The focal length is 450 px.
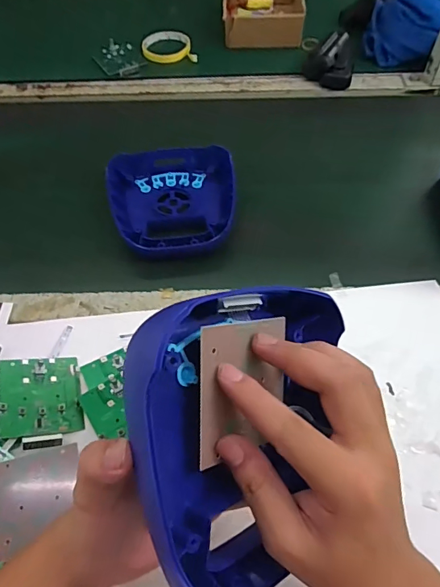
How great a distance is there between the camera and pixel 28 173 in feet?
2.308

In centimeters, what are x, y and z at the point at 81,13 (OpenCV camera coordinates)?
(-26.7, -53.2, 88.8)

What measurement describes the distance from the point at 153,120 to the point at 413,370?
56.9 cm

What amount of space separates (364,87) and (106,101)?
421mm

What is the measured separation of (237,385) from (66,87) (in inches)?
27.90

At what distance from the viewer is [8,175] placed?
2.247 ft

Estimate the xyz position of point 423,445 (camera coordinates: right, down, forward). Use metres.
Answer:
(0.186, 0.139, 0.404)

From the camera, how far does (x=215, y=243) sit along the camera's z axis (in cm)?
53.3

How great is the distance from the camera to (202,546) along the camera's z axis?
0.234 m

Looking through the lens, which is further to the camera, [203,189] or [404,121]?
[404,121]

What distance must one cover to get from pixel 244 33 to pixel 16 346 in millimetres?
651

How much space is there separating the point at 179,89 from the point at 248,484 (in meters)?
0.692

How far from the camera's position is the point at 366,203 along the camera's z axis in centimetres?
68.0

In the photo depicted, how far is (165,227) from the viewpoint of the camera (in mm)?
560

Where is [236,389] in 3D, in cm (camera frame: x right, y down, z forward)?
(0.9, 5.1, 23.3)

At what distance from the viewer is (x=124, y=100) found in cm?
74.1

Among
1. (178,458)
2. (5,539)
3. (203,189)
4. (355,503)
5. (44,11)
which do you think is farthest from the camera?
(44,11)

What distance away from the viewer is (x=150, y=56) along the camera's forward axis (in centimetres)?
81.1

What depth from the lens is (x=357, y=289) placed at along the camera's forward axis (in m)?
0.513

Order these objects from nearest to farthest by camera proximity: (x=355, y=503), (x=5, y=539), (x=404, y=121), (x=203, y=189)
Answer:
(x=355, y=503) → (x=5, y=539) → (x=203, y=189) → (x=404, y=121)

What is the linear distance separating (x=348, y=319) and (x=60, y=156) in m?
0.524

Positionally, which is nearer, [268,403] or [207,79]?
[268,403]

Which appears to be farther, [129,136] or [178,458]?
[129,136]
